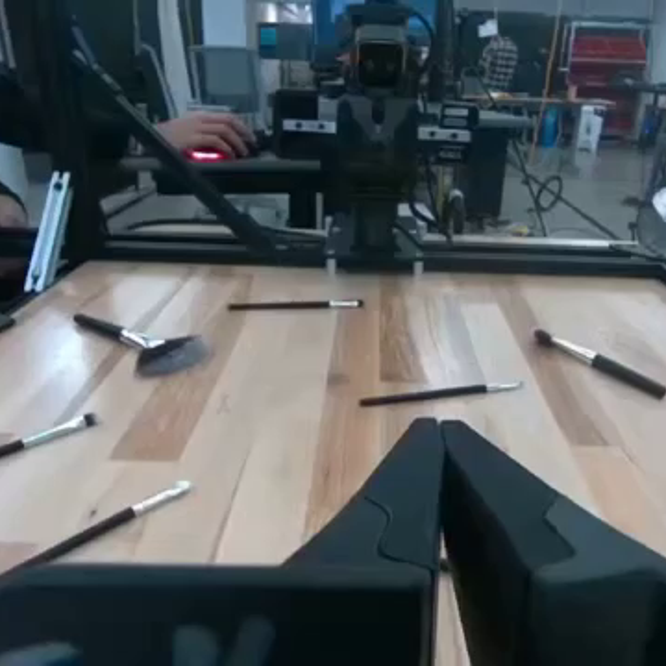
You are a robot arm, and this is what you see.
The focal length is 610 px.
Seen from the camera, which direction should I sweep my arm to get from the silver ferrule near (167, 496) over to the brush handle near (6, 450): right or left?
Answer: left
If every pixel's x is replaced by the image width minus x, which side of the brush handle near (6, 450) does the silver ferrule near (167, 496) land on, left or right?
Answer: left
